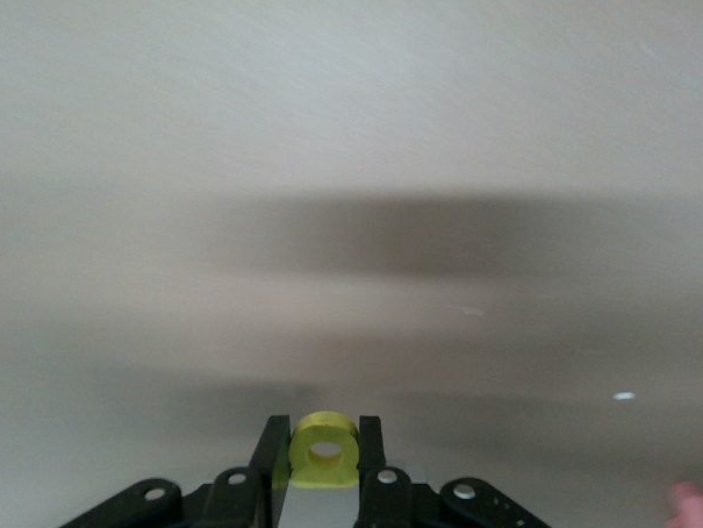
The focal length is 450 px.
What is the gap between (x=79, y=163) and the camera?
6.73 inches

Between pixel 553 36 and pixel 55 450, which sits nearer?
pixel 553 36

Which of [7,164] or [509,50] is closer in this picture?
[509,50]

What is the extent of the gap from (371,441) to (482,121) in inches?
4.41

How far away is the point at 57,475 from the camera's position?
209 mm

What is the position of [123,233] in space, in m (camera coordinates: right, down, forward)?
(-0.090, -0.012, 0.176)

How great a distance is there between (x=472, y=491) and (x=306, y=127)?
0.12 metres

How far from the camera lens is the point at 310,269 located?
0.568ft

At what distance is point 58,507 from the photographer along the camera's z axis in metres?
0.21

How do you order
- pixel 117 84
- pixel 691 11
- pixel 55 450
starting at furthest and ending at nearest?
pixel 55 450
pixel 117 84
pixel 691 11

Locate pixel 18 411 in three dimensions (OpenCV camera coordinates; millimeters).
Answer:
(-152, 67, 202)

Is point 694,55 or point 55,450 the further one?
point 55,450

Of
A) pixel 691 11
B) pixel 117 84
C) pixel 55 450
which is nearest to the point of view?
pixel 691 11

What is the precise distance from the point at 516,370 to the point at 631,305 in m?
0.05

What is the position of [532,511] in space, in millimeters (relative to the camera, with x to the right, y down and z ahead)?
(78, 106, 191)

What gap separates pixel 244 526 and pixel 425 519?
44mm

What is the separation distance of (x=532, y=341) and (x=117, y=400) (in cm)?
17.7

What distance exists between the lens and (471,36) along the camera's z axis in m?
0.15

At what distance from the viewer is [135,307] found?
0.18 meters

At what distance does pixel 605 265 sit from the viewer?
0.534ft

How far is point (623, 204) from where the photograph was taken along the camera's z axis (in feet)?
0.52

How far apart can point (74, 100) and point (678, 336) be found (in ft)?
0.79

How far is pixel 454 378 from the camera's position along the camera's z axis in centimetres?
17.9
